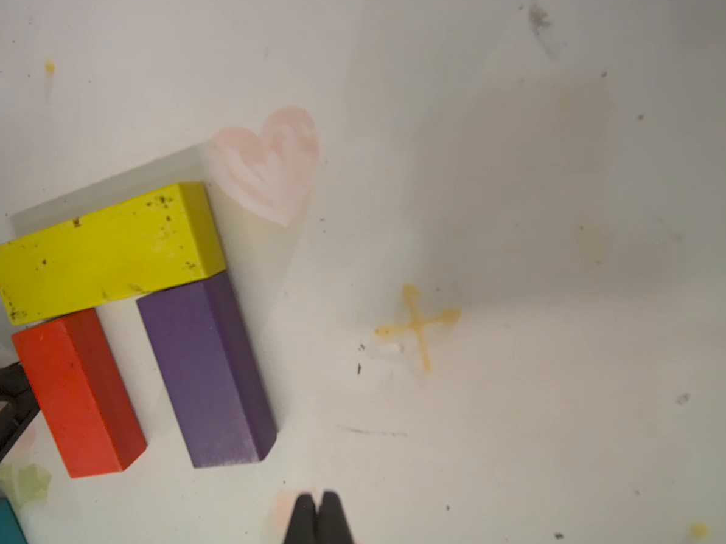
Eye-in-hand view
The estimated width of the purple block at <194, 323> is 1.3 in.
The segment joining the purple block at <194, 323> and the red block at <64, 353> has a length of 2.3 in.
The true length of the purple block at <194, 323>, not its pixel size, is 2.4 in.
